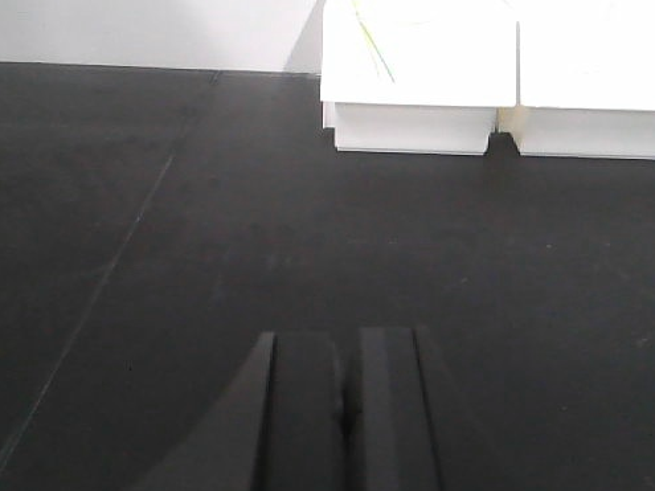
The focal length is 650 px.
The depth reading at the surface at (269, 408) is 9.3 centimetres.
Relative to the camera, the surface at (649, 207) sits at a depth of 48.7 centimetres.
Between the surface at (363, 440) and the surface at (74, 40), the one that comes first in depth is the surface at (363, 440).
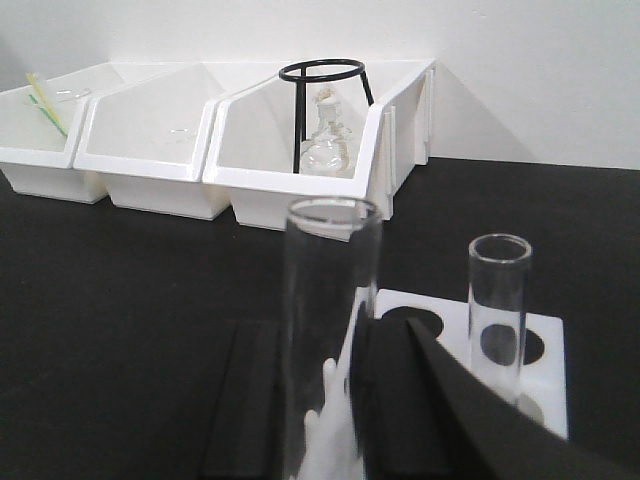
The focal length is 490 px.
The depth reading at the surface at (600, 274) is 36.6 centimetres.
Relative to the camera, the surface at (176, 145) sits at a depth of 61.5 centimetres.
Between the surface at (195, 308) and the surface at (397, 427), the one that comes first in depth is the surface at (397, 427).
